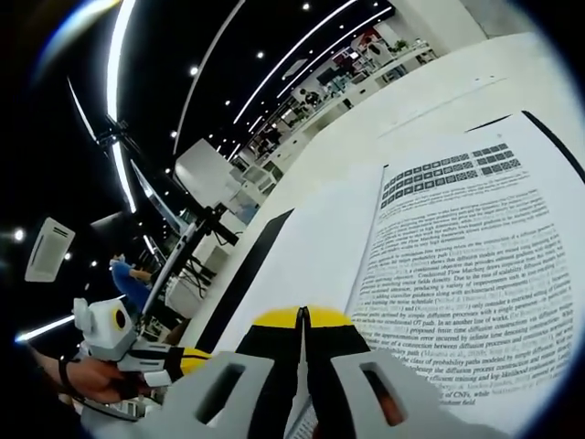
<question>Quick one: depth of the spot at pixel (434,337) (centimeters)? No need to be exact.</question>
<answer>6 cm.</answer>
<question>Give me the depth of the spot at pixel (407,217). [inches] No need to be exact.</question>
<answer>5 in.</answer>
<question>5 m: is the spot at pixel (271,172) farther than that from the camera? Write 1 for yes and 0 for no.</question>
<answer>0</answer>
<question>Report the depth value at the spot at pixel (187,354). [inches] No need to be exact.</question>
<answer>7 in.</answer>
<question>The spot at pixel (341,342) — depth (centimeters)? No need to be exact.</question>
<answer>7 cm.</answer>
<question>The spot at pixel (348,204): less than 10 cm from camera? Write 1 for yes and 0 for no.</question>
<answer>0</answer>
